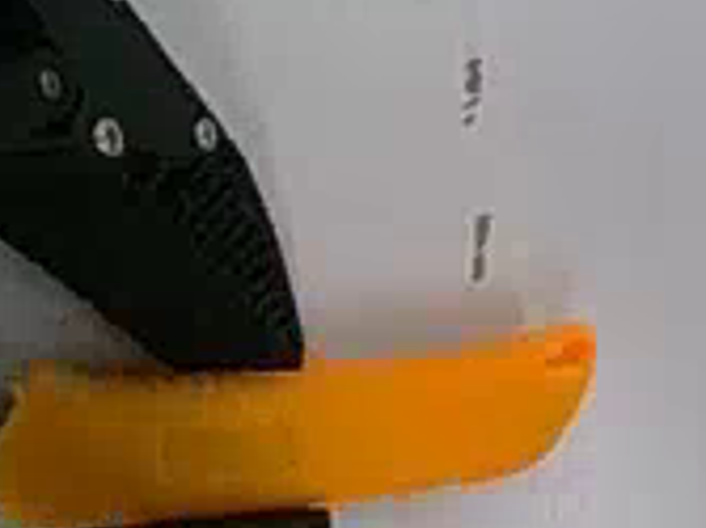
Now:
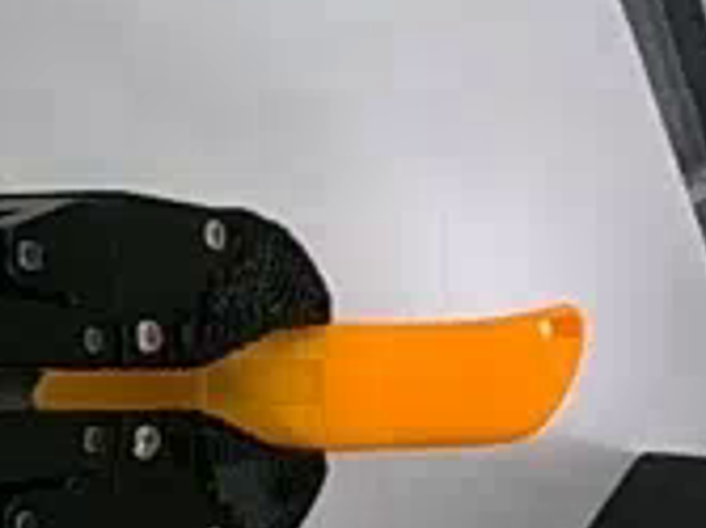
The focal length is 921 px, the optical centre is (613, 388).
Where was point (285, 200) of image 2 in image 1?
out of view
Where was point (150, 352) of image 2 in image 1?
moved
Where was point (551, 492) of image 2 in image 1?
out of view
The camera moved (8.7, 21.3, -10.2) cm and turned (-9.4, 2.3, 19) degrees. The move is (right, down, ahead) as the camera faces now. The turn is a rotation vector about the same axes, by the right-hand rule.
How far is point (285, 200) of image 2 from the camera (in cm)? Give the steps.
Match in image 1: out of view, so can't triangulate
Depth by eye ≈ 34.7 cm
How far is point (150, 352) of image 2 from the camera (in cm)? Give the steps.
Match in image 1: it moved, so can't triangulate
Depth by eye ≈ 14.4 cm
